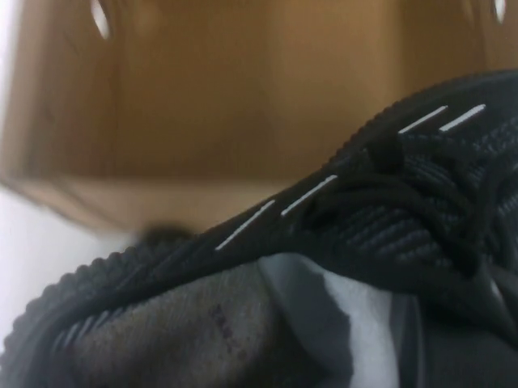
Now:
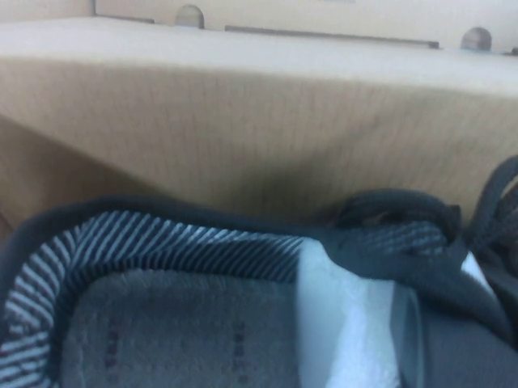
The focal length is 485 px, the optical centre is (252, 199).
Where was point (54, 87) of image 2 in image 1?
out of view
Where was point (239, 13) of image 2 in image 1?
out of view
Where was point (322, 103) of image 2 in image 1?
out of view
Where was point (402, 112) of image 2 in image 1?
out of view
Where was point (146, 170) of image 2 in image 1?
out of view
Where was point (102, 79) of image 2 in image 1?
out of view
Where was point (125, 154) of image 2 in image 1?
out of view
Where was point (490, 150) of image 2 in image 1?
out of view
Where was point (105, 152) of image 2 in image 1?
out of view
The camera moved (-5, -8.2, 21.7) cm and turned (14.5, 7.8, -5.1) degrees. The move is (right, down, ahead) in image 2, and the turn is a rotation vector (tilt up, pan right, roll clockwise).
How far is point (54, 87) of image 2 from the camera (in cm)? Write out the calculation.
Match in image 1: out of view, so can't triangulate
Estimated depth: about 15.9 cm
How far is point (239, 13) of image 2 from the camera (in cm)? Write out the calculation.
Match in image 1: out of view, so can't triangulate
Estimated depth: about 32.4 cm
